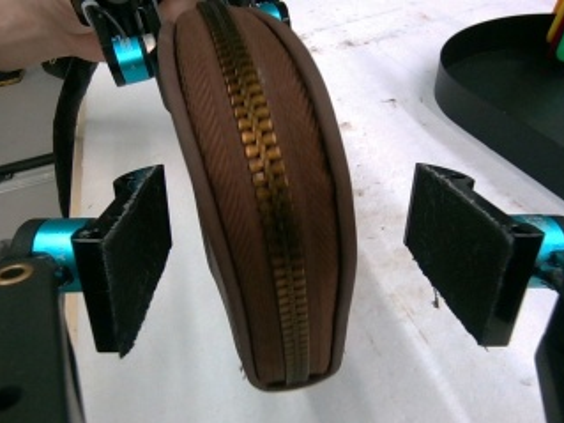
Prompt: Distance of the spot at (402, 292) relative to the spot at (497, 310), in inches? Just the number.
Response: 4.6

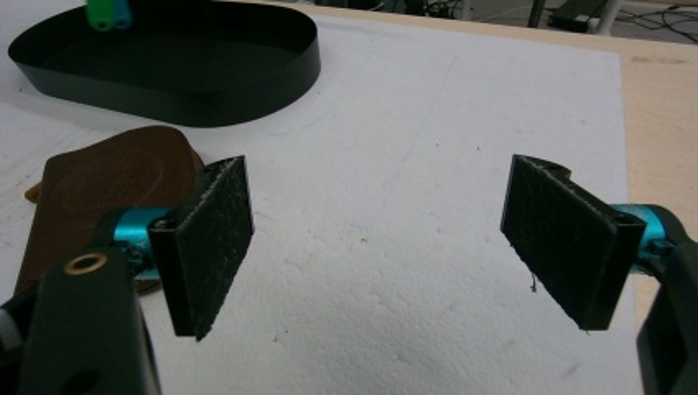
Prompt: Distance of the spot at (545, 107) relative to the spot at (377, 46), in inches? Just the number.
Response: 6.3

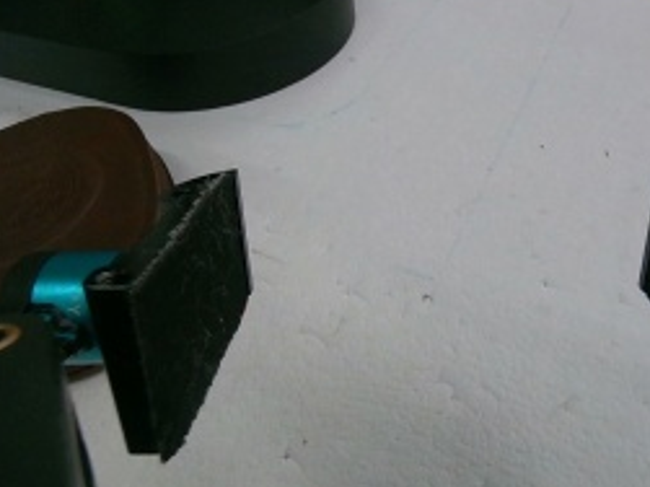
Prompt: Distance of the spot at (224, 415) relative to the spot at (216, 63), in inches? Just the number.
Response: 6.0

